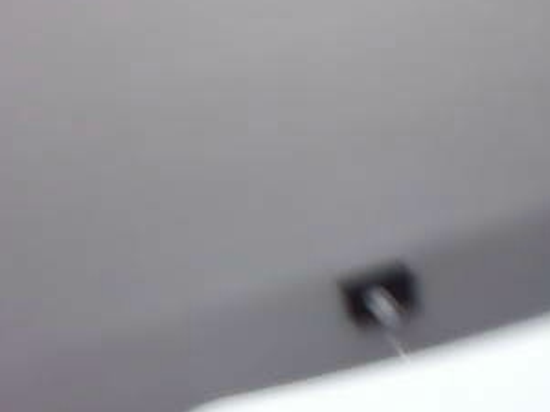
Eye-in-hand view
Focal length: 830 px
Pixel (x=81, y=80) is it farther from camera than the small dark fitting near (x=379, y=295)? No
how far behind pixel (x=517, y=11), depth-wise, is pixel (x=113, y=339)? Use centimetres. 22.2 centimeters
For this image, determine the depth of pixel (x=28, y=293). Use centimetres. 92.7 centimeters
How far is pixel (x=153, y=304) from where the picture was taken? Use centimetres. 97.3 centimeters
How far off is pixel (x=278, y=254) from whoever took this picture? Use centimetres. 95.5 centimeters
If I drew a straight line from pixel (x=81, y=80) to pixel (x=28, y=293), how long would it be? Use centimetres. 27.6 centimeters
